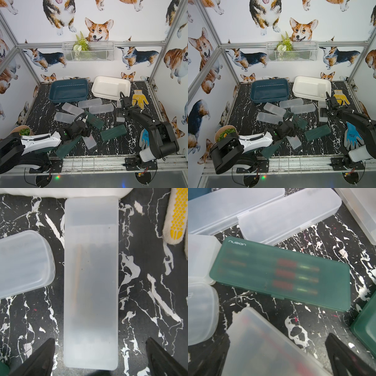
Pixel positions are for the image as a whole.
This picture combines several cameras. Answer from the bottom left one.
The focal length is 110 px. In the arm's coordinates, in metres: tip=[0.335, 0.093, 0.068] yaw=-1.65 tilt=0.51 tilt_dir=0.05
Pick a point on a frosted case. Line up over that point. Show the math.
Frosted case: at (91, 285)
Going straight down, the gripper lands at: (102, 330)
Gap right in the image ≈ -0.015 m
Gap up in the image ≈ 0.049 m
Image right, in the arm's axes = (cos(yaw), sin(yaw)) = (cos(-1.65), sin(-1.65)) = (-0.079, -0.997)
Image up, in the arm's axes = (-sin(yaw), cos(yaw)) = (0.997, -0.079)
Move = gap right × image right + gap up × image up = -0.015 × (-0.079, -0.997) + 0.049 × (0.997, -0.079) = (0.050, 0.011) m
Goal = tip + move = (0.335, 0.093) + (0.050, 0.011) = (0.385, 0.104) m
Distance to move = √(0.050² + 0.011²) = 0.051 m
Lined up before the move (within 0.02 m)? 0.051 ≥ 0.02, so no
